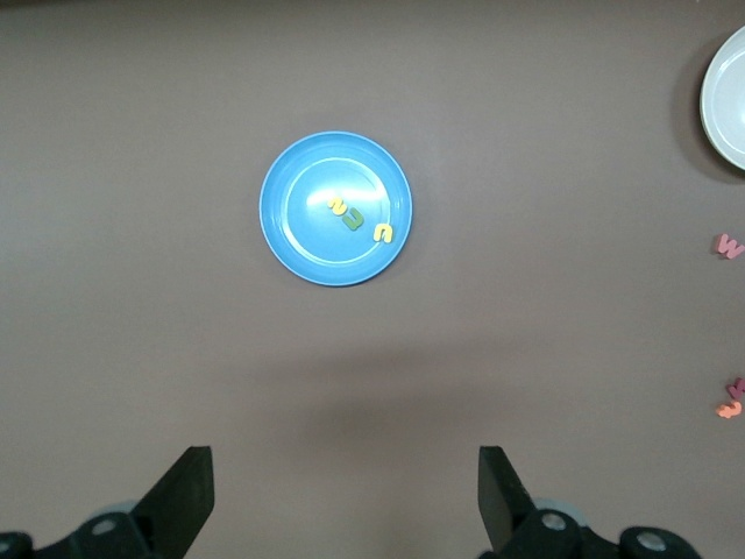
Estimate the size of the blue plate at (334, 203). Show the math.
Real size ≈ 19.6 cm
Edge pixels: (335, 132), (335, 285)
Size in the image = 285 − 132 = 153 px
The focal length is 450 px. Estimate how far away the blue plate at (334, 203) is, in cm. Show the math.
Depth = focal length × real size ÷ size in the image = 450 × 19.6 ÷ 153 = 57.6 cm
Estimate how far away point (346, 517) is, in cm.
64.1
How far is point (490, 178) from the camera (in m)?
0.596
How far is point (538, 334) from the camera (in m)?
0.614
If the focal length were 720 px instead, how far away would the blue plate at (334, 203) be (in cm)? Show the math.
Depth = focal length × real size ÷ size in the image = 720 × 19.6 ÷ 153 = 92.2 cm
